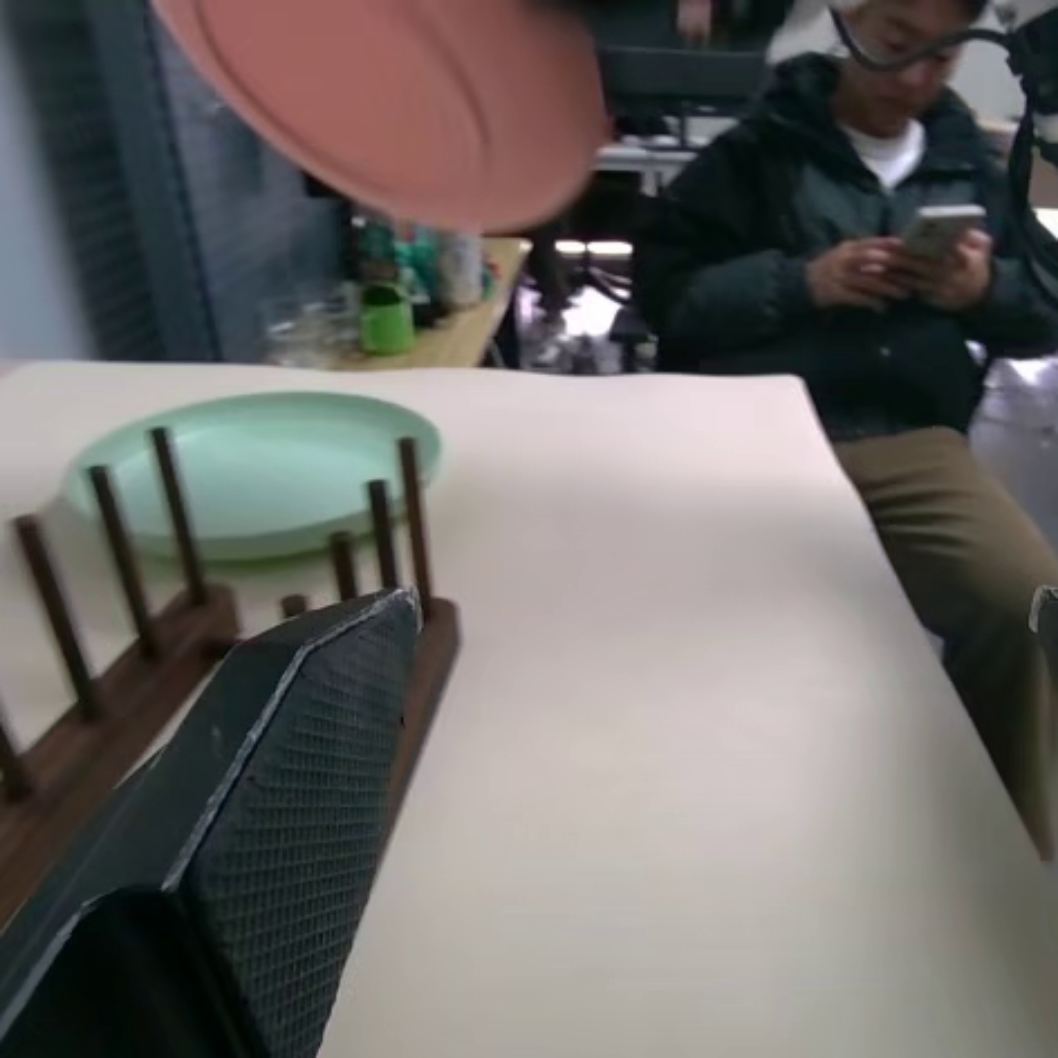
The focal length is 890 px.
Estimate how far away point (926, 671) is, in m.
0.376
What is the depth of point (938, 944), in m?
0.257
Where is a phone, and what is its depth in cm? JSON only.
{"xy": [938, 229], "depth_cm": 100.9}
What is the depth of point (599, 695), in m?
0.354
